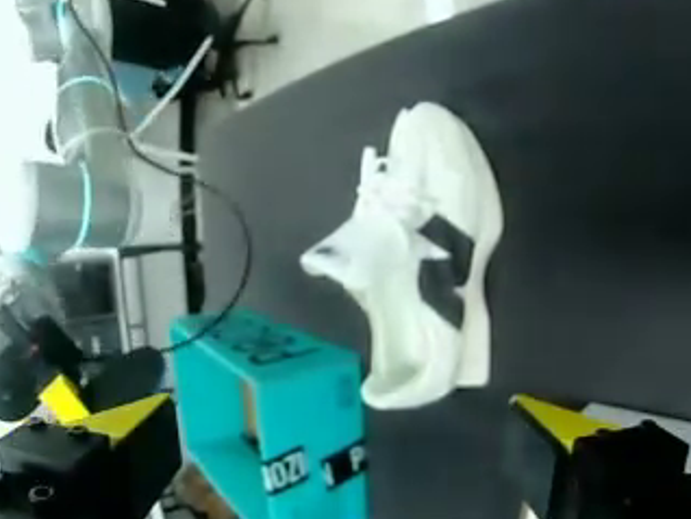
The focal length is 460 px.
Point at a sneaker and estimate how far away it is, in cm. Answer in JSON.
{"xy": [418, 239], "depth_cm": 39.9}
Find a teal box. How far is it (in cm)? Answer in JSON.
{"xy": [268, 394], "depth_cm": 51.0}
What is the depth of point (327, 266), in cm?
36.6
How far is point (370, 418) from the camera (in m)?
0.590
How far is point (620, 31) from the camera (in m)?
0.297
